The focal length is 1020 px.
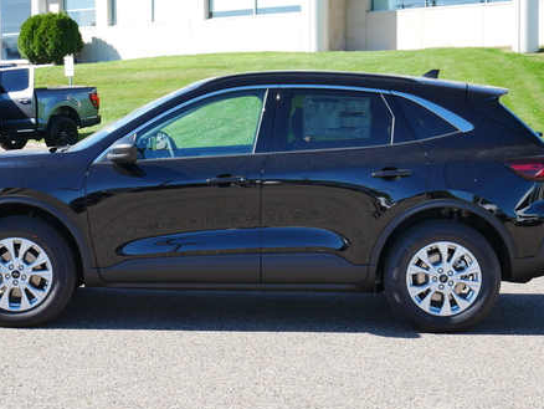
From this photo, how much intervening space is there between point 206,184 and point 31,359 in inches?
63.3

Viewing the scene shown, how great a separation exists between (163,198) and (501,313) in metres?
2.61

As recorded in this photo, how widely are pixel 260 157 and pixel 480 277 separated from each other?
1.64 metres

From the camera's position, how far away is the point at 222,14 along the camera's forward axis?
120 ft

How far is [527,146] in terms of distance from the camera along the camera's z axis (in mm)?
6881

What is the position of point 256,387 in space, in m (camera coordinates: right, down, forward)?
(-0.08, 0.99, 5.56)

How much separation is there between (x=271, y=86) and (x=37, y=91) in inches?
620

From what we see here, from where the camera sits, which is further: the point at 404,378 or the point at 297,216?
the point at 297,216

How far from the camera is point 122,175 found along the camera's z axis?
6.77 meters

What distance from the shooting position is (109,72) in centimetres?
3438

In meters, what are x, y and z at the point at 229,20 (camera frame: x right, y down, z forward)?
(-1.52, -6.55, 36.15)

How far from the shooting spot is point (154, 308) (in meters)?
7.57

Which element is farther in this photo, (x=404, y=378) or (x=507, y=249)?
(x=507, y=249)

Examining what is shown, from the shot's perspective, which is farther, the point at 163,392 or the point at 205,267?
the point at 205,267

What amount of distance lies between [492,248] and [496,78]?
19220mm

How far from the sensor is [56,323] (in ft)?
23.0

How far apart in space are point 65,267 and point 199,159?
114cm

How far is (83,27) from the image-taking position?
133 ft

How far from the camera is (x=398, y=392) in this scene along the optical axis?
18.0 ft

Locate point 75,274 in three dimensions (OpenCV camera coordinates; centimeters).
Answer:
(-132, 47, 681)

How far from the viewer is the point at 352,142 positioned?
6.89 m
